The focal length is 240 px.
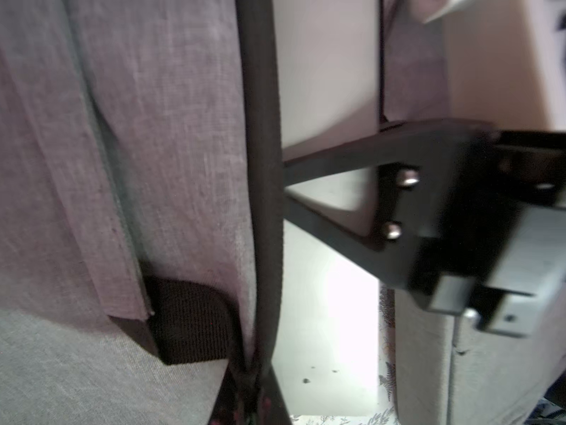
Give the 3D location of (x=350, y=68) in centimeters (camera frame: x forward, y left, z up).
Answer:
(8.5, -2.2, 4.6)

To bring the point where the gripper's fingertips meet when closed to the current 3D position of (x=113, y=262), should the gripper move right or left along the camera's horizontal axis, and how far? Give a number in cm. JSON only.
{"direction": "left", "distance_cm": 4.6}

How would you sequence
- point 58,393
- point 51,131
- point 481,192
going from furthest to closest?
point 58,393 > point 481,192 > point 51,131

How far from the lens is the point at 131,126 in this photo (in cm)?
5.9

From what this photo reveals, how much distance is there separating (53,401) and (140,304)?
0.09 metres

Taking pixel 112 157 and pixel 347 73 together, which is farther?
pixel 347 73

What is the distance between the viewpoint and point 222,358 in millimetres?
92

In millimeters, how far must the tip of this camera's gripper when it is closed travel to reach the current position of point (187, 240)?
50

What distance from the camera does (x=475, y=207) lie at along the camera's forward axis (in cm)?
8.3

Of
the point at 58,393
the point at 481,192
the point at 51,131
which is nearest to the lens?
the point at 51,131

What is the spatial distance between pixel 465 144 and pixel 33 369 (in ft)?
0.62

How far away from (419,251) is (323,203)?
0.04 meters

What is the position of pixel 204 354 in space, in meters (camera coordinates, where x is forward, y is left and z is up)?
(0.090, 0.031, -0.053)

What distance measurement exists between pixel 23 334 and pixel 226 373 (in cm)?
9.4

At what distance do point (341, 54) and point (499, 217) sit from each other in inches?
2.59

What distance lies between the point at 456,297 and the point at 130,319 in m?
0.12

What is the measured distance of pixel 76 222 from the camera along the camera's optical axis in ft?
0.21

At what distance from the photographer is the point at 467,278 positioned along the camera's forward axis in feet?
0.28

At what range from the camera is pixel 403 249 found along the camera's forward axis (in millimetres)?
95

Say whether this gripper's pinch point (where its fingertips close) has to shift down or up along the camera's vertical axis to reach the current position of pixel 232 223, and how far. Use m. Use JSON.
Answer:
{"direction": "up", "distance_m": 0.049}

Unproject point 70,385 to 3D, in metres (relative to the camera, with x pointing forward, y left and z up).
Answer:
(0.101, 0.102, -0.078)

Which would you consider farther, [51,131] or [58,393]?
[58,393]

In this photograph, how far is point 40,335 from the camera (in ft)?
0.29

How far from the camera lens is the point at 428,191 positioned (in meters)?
0.08

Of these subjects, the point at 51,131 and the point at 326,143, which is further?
the point at 326,143

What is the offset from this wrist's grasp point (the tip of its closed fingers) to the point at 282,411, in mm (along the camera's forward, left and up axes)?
(-31, -11, 3)

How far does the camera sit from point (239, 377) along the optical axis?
0.07 metres
